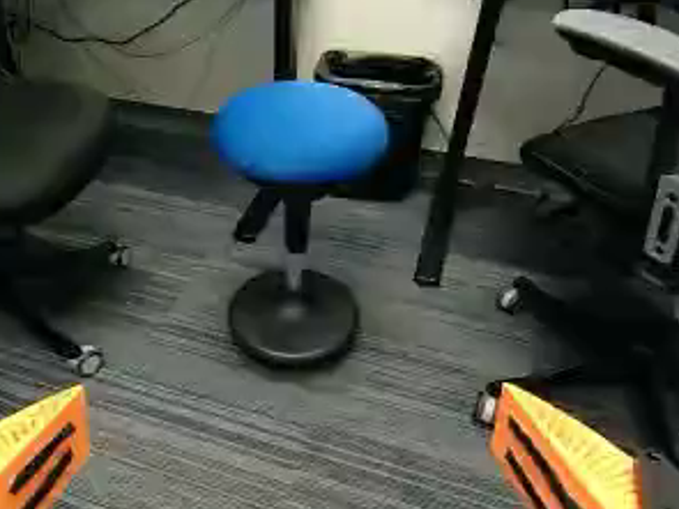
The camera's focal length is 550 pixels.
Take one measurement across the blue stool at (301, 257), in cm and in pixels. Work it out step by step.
Physical size ≈ 58.5 cm
Opposite edges: (301, 84), (301, 367)
Size in pixels = 367 - 84 = 283 px
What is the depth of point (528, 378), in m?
1.184
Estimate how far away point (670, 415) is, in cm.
117.7
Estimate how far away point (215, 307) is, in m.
1.422
